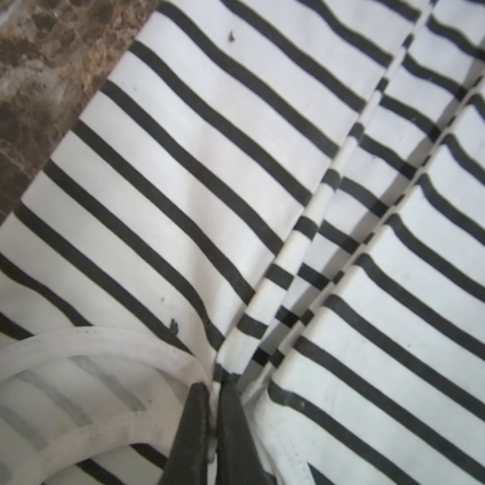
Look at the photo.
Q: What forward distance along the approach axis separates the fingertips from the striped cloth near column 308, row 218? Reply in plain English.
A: The axial distance from the jaws to the striped cloth near column 308, row 218 is 3.1 centimetres.
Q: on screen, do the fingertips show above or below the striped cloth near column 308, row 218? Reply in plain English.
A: In the 2D image, the fingertips are below the striped cloth near column 308, row 218.
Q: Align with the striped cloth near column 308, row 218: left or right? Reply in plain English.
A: To reach the striped cloth near column 308, row 218, the hand has to go right.
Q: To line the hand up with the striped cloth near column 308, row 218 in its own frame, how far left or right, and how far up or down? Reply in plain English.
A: In the gripper's own frame, pointing the fingers straight at the striped cloth near column 308, row 218 calls for a shift of 3.5 centimetres to the right and 5.0 centimetres up.
